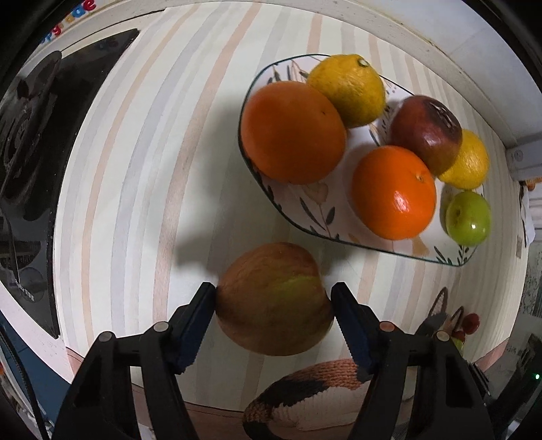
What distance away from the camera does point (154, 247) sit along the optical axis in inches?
5.38

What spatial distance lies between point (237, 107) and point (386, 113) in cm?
13.6

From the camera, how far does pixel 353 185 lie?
122 mm

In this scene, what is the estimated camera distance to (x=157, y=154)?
0.450 feet

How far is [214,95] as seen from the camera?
143 millimetres

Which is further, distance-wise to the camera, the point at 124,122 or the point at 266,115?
the point at 124,122

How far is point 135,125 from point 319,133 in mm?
154

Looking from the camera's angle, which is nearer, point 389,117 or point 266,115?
point 266,115

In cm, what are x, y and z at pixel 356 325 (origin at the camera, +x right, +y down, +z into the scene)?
(3.5, 4.0, 7.6)

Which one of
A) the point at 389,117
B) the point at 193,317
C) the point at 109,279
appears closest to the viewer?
the point at 193,317

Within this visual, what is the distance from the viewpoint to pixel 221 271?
14.2 centimetres

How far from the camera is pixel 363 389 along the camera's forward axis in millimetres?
156

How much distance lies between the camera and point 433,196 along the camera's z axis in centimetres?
10.4

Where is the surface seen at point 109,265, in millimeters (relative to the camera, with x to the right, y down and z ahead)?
(-134, 29, 131)

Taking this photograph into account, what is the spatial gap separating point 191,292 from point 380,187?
14.4cm

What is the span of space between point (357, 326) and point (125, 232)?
0.166 metres

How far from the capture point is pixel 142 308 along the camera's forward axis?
0.134 m

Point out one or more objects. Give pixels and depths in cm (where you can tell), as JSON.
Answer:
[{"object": "dark red apple", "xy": [425, 130], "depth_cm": 9.9}, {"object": "brownish apple", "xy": [274, 301], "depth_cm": 8.7}, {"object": "striped worktop", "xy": [152, 169], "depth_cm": 13.7}, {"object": "plate", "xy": [315, 210], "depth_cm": 13.5}, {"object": "lemon", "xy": [349, 89], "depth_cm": 10.0}, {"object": "small green fruit", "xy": [469, 218]}]
